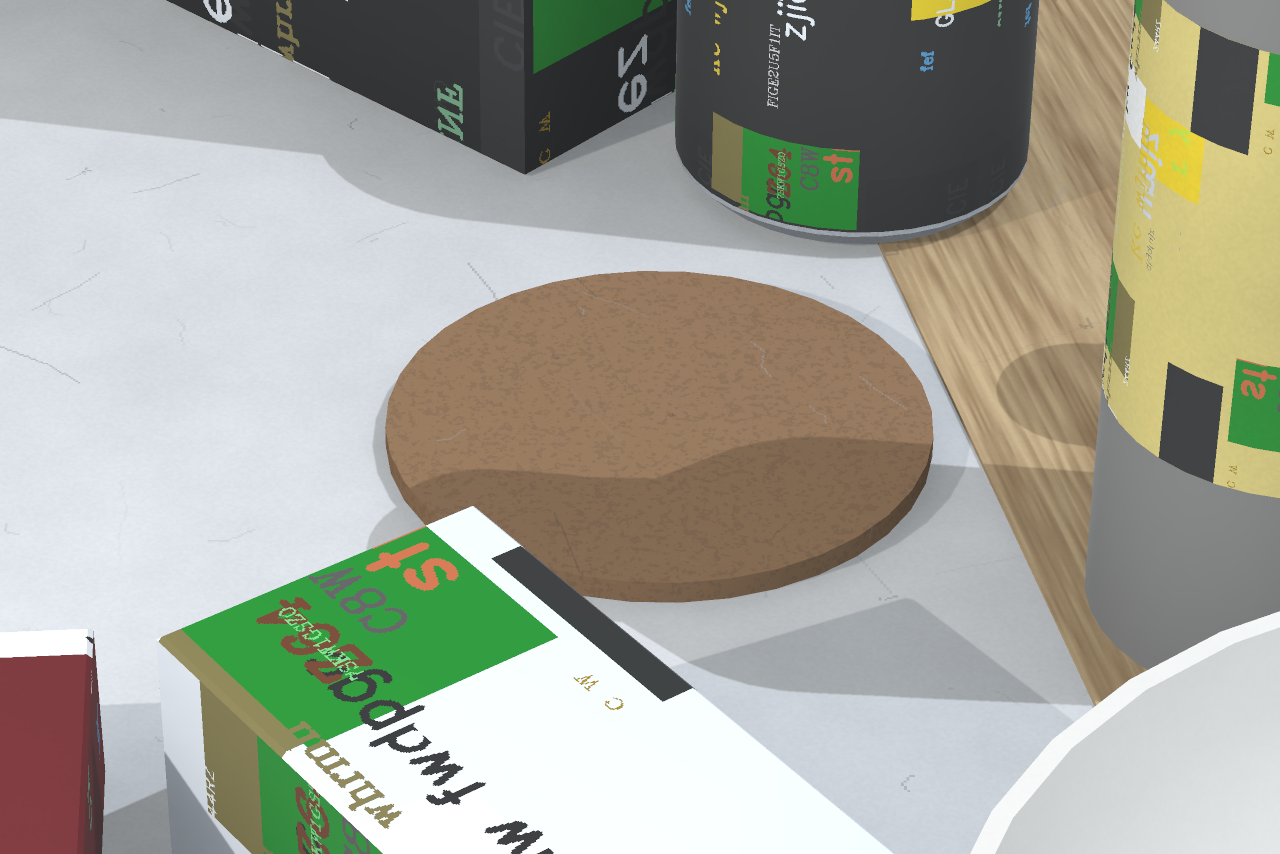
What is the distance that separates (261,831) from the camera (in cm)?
59.0

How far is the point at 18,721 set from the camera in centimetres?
60.2

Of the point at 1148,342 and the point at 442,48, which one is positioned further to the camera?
the point at 442,48

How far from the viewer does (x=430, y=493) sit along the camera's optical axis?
2.269 feet

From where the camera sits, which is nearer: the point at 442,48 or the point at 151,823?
the point at 151,823

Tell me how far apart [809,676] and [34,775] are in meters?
0.131

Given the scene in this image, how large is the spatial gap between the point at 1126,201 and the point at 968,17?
116 millimetres

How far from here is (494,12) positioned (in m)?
0.767

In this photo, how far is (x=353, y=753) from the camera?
57.5 centimetres

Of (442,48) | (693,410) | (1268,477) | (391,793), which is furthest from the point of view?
(442,48)

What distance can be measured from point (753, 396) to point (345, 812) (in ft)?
0.562

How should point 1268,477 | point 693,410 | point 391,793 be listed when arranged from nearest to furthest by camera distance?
point 391,793
point 1268,477
point 693,410

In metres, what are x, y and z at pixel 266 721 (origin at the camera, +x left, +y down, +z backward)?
(0.052, 0.041, -0.581)

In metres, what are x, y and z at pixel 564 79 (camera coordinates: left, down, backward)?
(0.014, -0.065, -0.779)

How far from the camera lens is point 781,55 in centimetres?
73.9

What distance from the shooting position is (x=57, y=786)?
59.0 centimetres

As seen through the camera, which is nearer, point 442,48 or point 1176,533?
point 1176,533

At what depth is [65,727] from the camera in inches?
23.67

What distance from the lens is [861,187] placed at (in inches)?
29.55

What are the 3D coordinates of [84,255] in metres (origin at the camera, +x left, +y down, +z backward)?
(0.101, -0.031, -0.758)

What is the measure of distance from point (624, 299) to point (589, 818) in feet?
0.628

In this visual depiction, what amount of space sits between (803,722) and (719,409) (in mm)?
81

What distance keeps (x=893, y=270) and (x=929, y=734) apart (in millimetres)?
132
